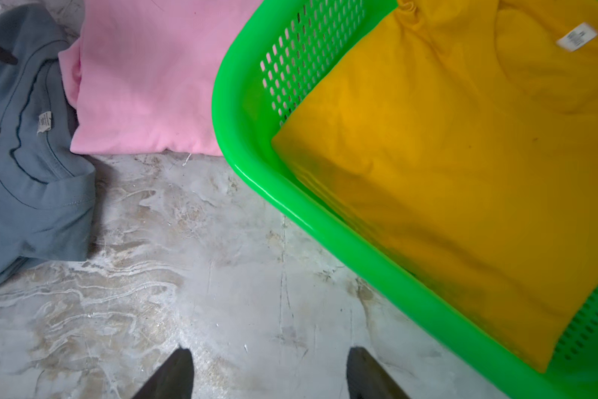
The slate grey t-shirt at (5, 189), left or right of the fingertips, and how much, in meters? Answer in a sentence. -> Compared with the fingertips, the slate grey t-shirt at (5, 189) sits off to the side by 0.29 m to the left.
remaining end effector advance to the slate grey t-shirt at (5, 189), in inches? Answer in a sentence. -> Only counting the approach direction, the slate grey t-shirt at (5, 189) is forward of the fingertip plane by 8 in.
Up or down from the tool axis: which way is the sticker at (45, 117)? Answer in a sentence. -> To aim directly at the sticker at (45, 117), the end effector must shift, in its own frame, up.
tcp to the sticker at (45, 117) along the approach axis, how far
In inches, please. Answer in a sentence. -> Ignoring sideways offset, the sticker at (45, 117) is ahead of the fingertips along the gripper's pointing direction by 9 in.
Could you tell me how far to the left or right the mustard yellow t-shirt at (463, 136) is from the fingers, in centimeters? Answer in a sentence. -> Lining my fingers up with the mustard yellow t-shirt at (463, 136) takes a sideways move of 16 cm to the right.
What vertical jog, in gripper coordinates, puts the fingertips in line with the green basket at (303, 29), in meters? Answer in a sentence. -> In the gripper's frame, the vertical correction needed to align with the green basket at (303, 29) is 0.12 m up.
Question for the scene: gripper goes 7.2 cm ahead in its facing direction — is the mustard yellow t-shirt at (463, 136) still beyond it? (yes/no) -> yes
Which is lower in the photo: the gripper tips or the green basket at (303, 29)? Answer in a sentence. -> In the photo, the gripper tips appear lower than the green basket at (303, 29).
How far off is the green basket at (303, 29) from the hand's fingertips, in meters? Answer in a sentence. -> The green basket at (303, 29) lies roughly 0.21 m from the fingertips.
